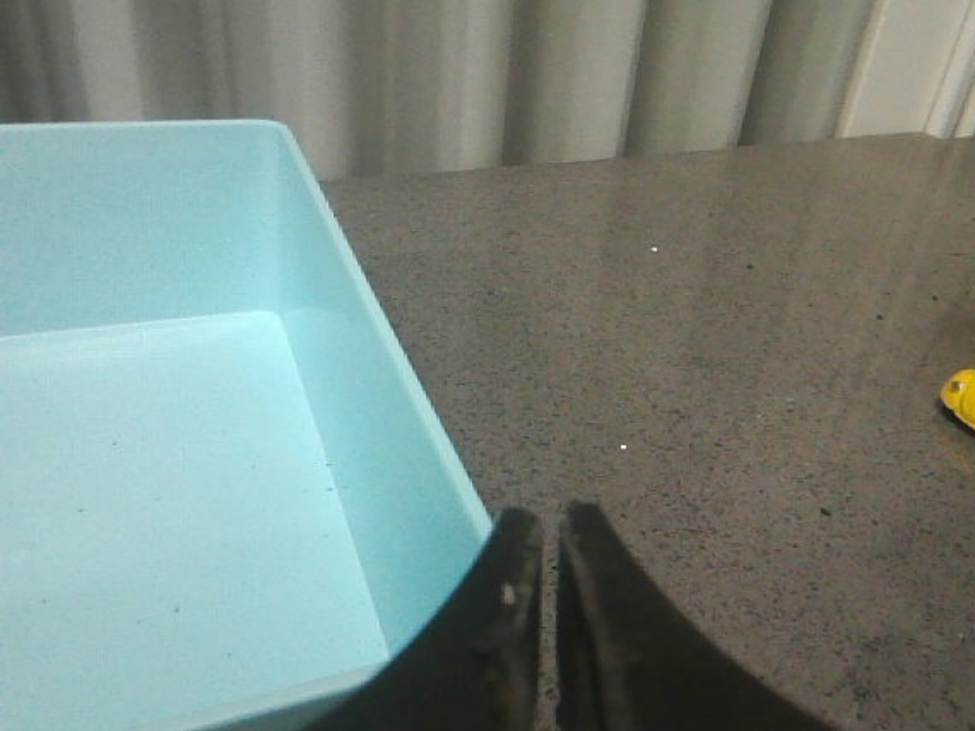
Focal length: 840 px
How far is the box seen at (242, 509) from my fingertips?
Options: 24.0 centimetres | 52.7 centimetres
24.0 centimetres
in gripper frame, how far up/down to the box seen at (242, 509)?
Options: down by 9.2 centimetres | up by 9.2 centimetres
down by 9.2 centimetres
